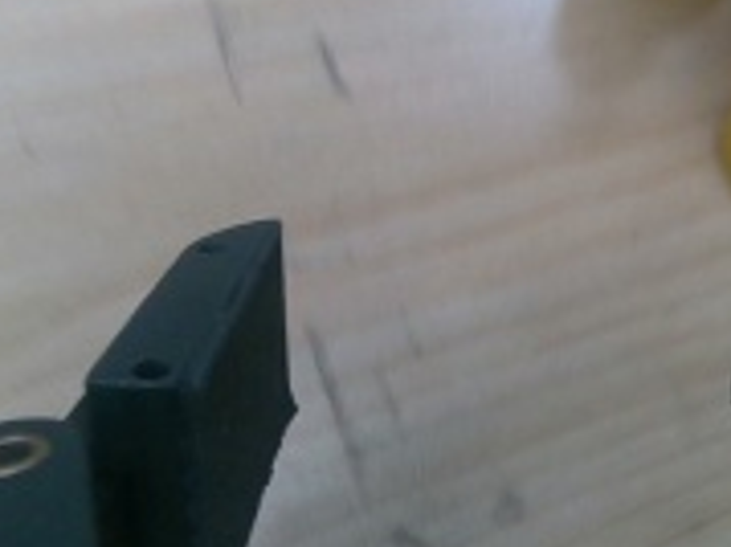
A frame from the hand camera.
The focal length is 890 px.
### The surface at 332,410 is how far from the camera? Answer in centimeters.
about 14.9 cm

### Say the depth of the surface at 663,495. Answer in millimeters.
about 142 mm

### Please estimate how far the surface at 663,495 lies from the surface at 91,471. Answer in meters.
about 0.100 m

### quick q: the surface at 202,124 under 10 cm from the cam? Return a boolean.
false

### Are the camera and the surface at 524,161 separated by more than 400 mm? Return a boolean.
false

